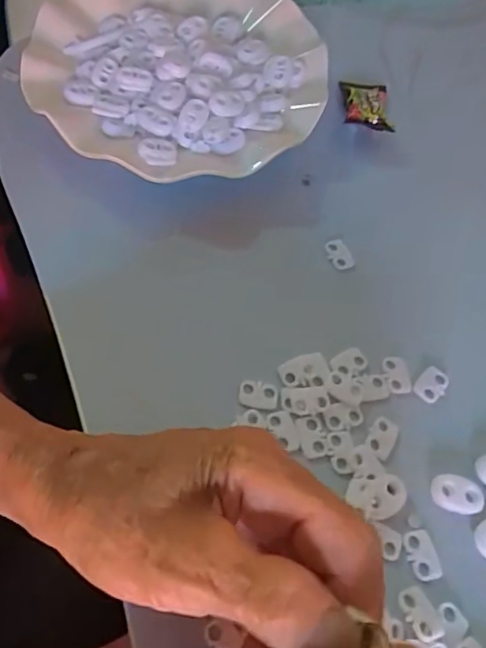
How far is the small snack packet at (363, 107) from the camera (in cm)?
35.1
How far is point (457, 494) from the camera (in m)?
0.238
